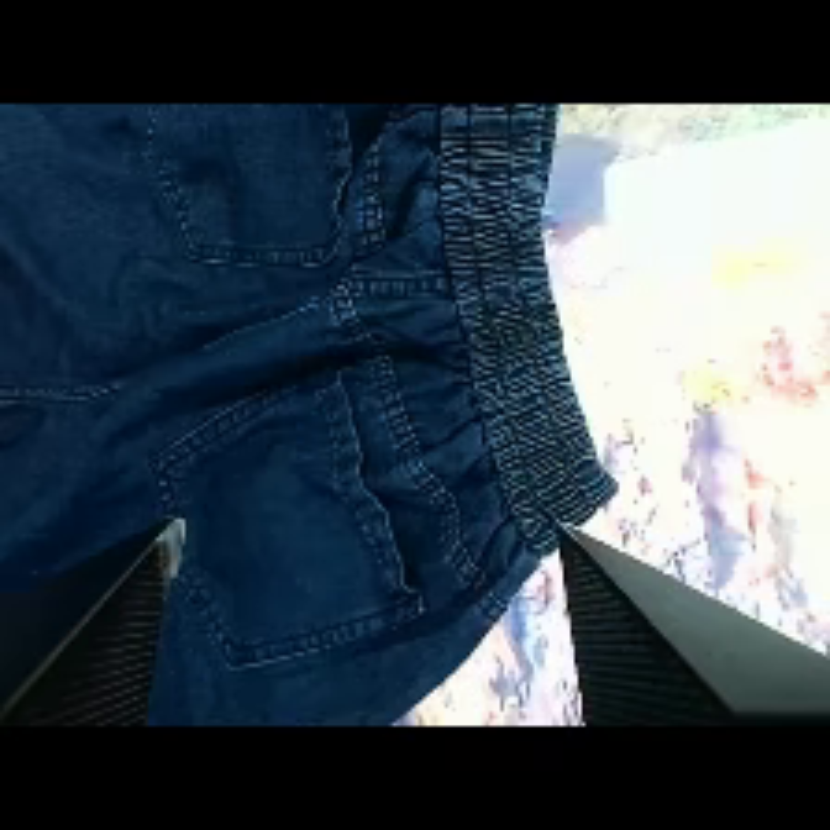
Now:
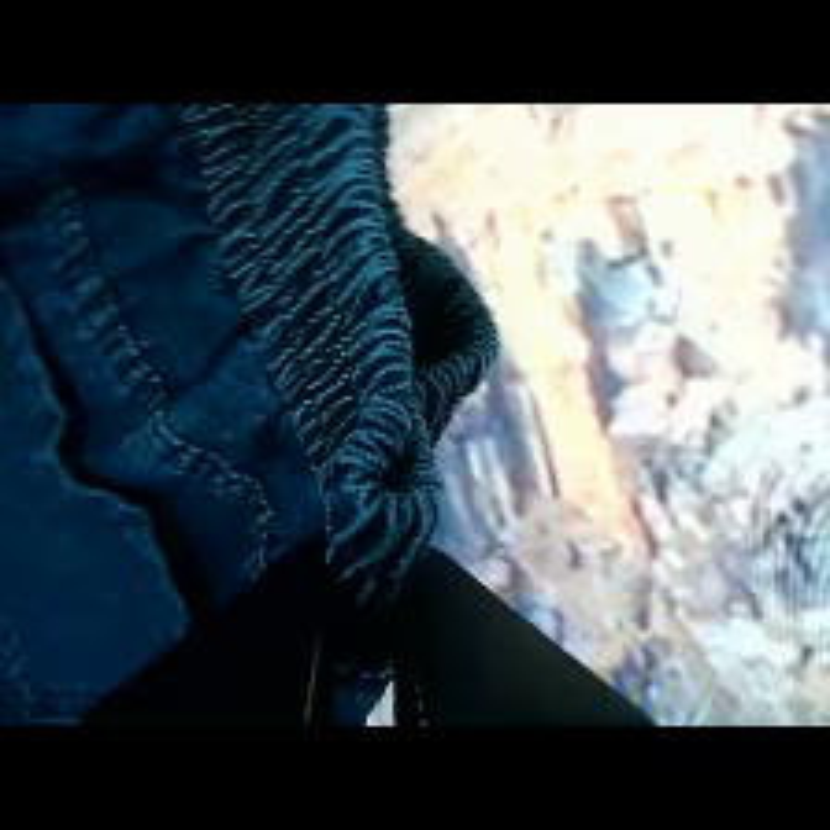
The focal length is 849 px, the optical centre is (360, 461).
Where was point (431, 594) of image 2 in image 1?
on the gripper
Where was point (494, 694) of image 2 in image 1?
on the gripper
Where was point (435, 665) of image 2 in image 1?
on the gripper
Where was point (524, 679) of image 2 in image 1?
on the gripper
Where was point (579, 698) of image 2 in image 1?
on the gripper
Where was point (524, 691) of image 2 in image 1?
on the gripper
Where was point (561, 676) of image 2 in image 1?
on the gripper
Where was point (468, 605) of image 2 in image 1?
on the gripper
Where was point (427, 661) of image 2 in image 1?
on the gripper
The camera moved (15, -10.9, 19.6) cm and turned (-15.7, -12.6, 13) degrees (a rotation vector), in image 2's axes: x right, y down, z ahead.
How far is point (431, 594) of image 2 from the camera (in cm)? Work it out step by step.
Same point in image 1: it moves with the camera, so can't triangulate
Estimated depth ≈ 12.7 cm
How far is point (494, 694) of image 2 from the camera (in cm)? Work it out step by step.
Same point in image 1: it moves with the camera, so can't triangulate
Estimated depth ≈ 9.9 cm
